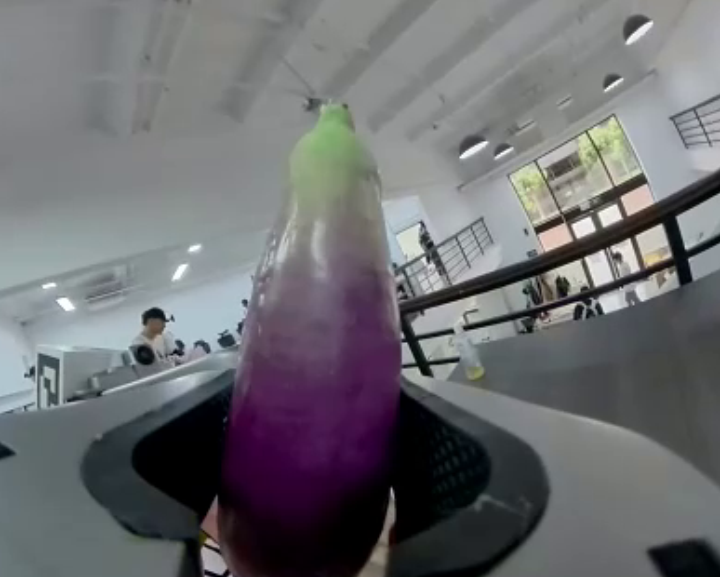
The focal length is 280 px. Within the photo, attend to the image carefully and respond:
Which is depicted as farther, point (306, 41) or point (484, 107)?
point (484, 107)

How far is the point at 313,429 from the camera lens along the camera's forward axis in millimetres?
75

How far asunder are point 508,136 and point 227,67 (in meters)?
6.823

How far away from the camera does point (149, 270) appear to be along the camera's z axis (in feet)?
16.186

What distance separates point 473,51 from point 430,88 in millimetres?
947

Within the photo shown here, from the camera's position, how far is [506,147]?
625.1cm

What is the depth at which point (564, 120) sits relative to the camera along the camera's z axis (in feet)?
17.854

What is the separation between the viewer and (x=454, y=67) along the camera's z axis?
3.734 metres

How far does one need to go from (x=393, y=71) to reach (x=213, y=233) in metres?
3.608

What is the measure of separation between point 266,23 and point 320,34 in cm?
76.8

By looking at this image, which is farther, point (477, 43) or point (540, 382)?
point (477, 43)

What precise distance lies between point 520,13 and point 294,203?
5396mm

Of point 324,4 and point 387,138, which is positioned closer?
point 324,4

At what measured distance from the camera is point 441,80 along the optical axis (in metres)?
3.981

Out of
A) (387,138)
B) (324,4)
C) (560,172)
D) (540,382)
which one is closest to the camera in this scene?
(540,382)

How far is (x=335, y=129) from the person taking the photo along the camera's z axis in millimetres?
91

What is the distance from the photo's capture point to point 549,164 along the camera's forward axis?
6509 millimetres

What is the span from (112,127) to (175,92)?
742 millimetres

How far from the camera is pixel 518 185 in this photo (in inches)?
280.08

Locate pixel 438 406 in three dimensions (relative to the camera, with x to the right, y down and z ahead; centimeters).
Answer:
(2.3, 3.4, 8.1)

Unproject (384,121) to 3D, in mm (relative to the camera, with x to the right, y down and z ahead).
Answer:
(529, -3024, 4594)

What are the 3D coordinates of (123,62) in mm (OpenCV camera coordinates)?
(-1788, -1683, 1220)

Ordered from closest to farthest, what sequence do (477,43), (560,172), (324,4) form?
(324,4) → (477,43) → (560,172)
